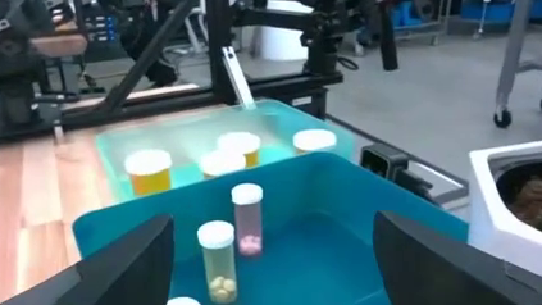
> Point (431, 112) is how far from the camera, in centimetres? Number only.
259.0
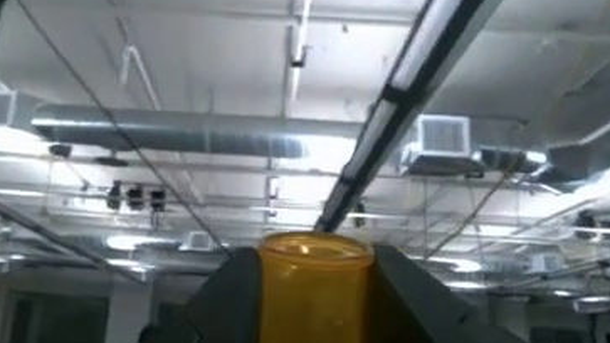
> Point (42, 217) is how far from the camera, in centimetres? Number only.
518.8
